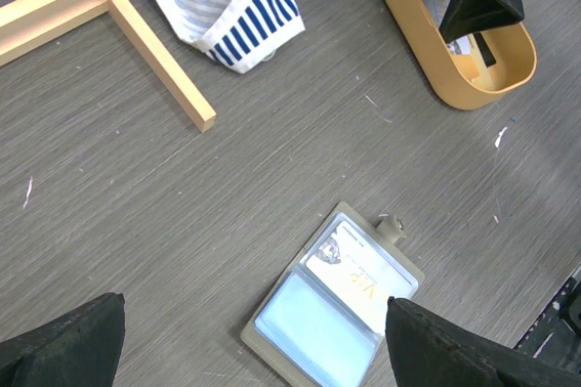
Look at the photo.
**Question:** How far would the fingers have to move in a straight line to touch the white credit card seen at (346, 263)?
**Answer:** 0.237m

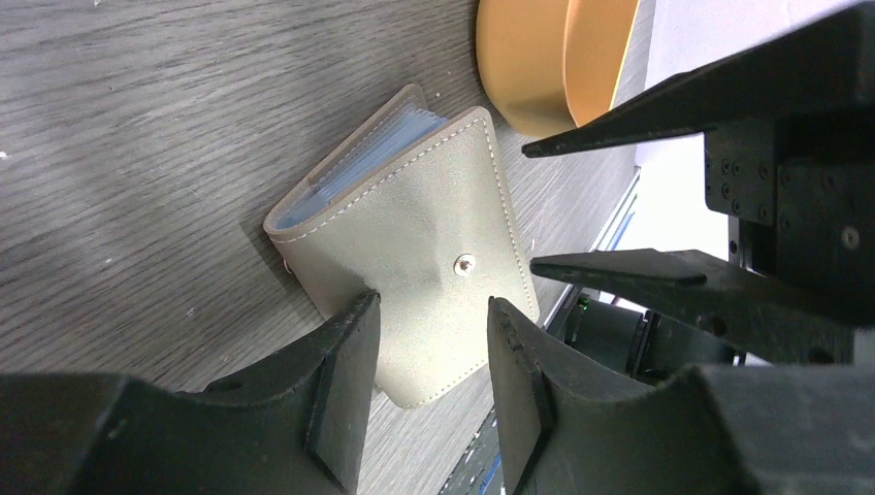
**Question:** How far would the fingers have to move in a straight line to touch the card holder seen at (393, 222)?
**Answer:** 0.031m

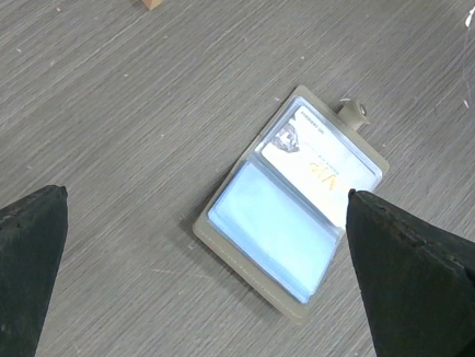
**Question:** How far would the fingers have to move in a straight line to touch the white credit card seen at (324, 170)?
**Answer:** 0.241m

